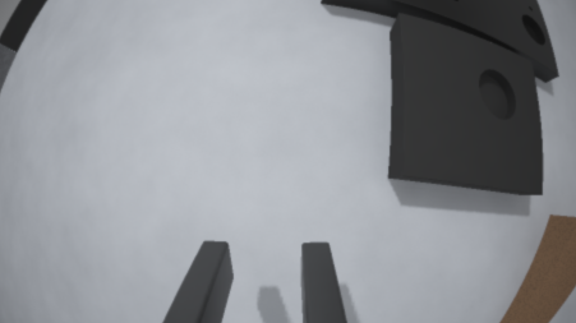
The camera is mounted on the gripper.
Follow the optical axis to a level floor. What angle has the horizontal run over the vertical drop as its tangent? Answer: 7 degrees
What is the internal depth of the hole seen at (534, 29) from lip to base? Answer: 1 cm
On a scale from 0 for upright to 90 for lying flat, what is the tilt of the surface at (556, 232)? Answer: 0 degrees
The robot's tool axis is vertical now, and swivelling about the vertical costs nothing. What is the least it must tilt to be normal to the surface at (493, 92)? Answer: 0 degrees
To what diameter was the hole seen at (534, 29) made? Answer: 3 cm
